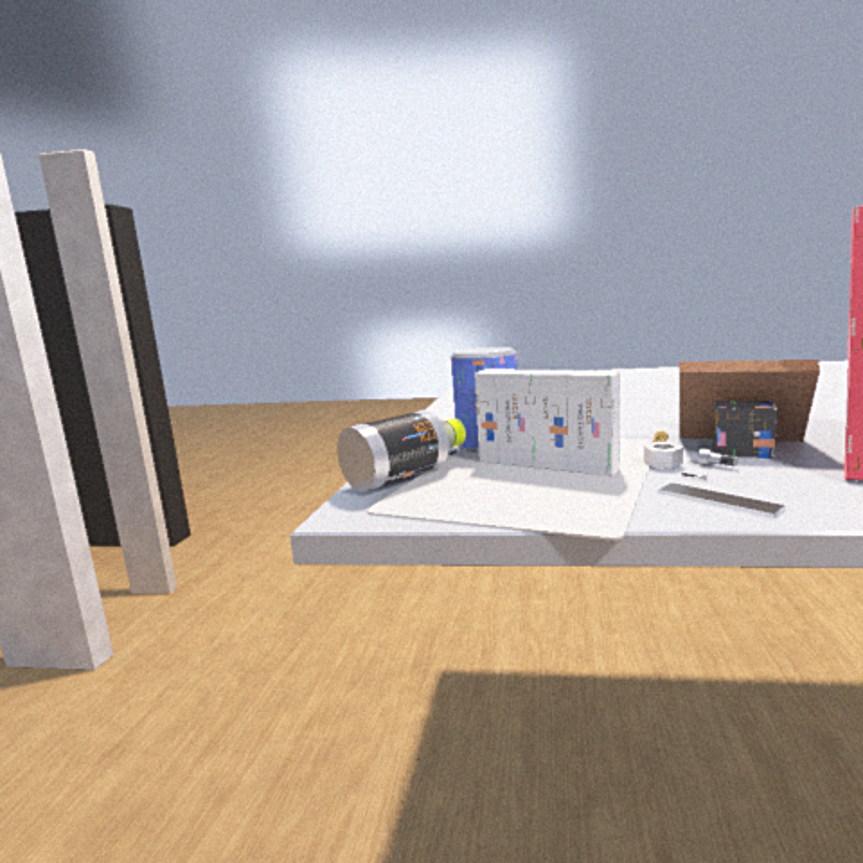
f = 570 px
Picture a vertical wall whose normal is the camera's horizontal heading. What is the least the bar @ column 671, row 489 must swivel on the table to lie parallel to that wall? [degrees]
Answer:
50
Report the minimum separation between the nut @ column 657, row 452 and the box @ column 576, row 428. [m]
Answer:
0.03
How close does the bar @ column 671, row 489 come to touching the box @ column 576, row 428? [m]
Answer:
0.05
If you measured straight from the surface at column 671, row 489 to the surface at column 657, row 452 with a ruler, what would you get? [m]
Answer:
0.07
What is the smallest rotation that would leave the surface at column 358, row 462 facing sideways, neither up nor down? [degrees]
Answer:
0
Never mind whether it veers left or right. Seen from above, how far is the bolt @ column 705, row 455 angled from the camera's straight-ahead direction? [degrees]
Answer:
45
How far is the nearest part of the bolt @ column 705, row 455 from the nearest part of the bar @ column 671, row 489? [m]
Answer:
0.07
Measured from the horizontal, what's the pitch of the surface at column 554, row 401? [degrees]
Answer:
90
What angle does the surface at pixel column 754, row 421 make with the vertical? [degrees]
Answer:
0
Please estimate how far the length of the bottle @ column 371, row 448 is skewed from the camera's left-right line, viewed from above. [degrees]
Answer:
41
